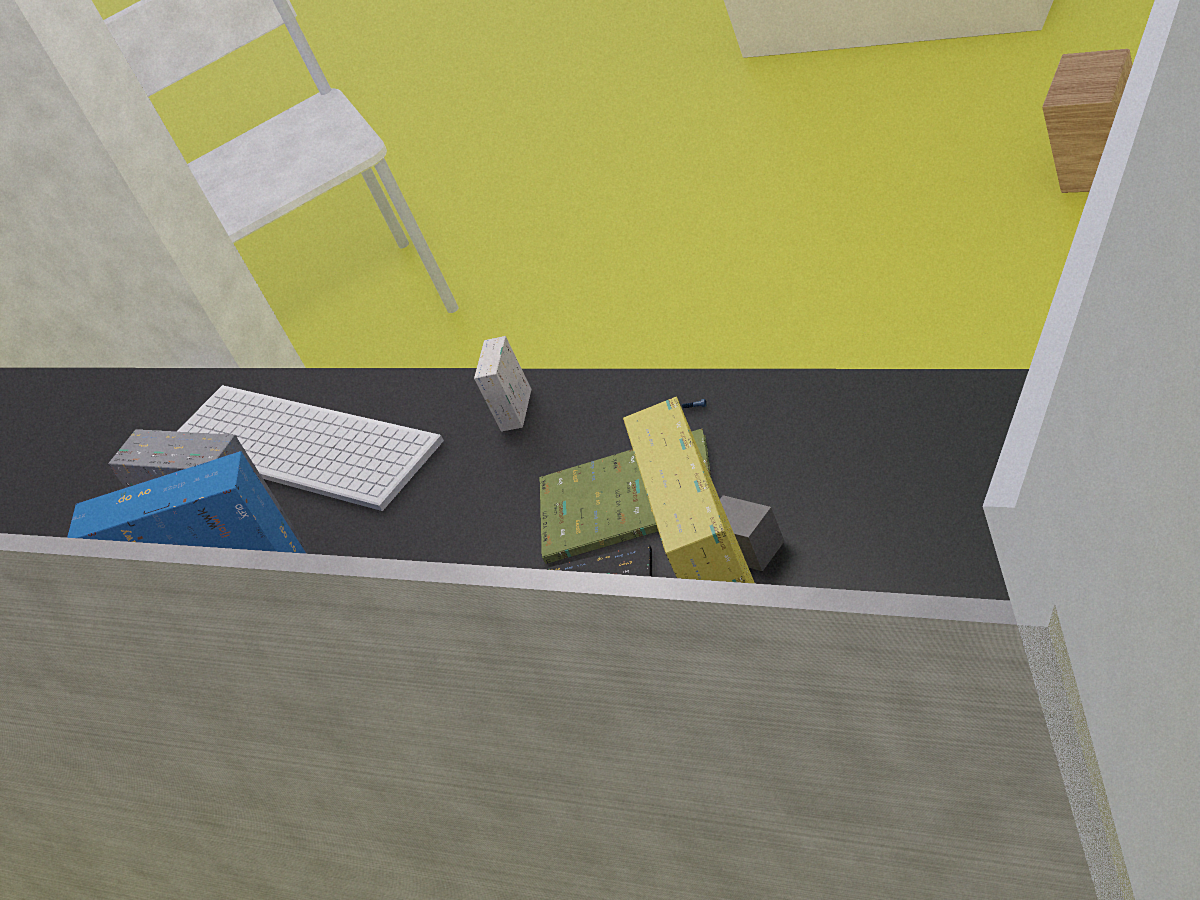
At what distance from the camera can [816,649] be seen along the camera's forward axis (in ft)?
4.185

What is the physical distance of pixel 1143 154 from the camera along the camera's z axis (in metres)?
1.351

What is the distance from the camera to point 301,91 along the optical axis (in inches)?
213.55

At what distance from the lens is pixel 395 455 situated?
2.301m

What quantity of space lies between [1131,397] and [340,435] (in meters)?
1.272

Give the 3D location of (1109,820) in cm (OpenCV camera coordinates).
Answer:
(36.9, 26.8, 131.0)

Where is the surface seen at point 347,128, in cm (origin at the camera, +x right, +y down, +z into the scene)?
(-57.0, -72.6, 408.8)

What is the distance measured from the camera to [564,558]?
81.57 inches

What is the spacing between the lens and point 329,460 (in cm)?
234.8

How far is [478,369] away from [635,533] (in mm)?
333

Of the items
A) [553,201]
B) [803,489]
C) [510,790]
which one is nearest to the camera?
[510,790]

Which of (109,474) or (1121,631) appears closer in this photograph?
(1121,631)

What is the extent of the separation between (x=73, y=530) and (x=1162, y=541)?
111.1 centimetres

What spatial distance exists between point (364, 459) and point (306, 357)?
6.738 feet

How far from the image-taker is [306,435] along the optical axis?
7.882 feet

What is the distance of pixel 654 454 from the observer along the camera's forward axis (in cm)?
168.3

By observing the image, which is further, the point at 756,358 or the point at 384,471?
the point at 756,358
